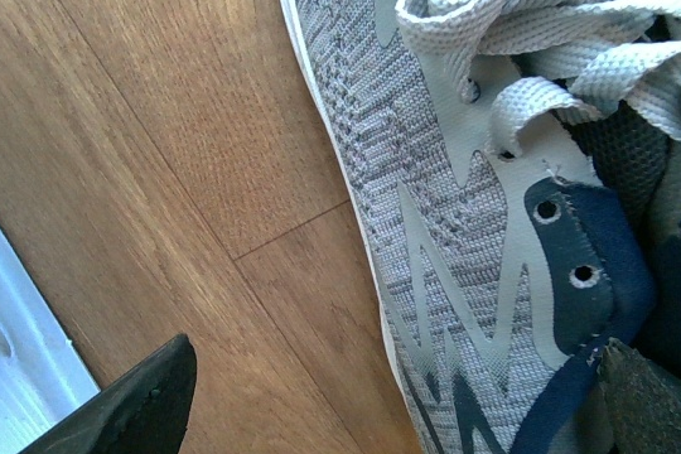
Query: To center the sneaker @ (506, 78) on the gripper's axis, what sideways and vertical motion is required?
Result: Right by 18 millimeters, up by 51 millimeters.
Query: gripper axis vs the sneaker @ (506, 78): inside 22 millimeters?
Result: No.
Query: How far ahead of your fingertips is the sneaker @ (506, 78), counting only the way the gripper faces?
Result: Approximately 12 millimeters.
